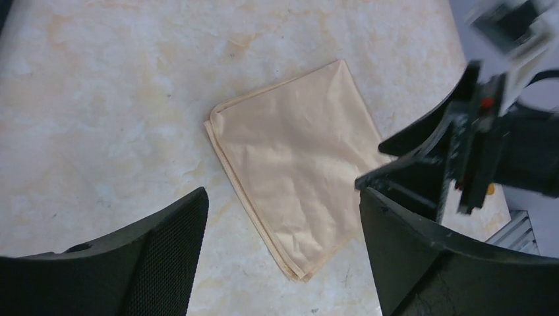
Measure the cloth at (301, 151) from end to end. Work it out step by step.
Real size ≈ 25.1 cm
Edges: (271, 87), (345, 243)
Apparent size = √((345 − 271)² + (243 − 87)²) = 173 px
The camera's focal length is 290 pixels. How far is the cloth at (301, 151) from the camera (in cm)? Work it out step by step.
Depth = focal length × real size / apparent size = 290 × 25.1 / 173 = 42.1 cm
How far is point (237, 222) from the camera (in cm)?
35.0
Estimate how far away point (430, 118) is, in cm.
26.3
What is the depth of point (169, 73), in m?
0.333
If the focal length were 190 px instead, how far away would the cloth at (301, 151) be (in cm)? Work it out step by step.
Depth = focal length × real size / apparent size = 190 × 25.1 / 173 = 27.6 cm
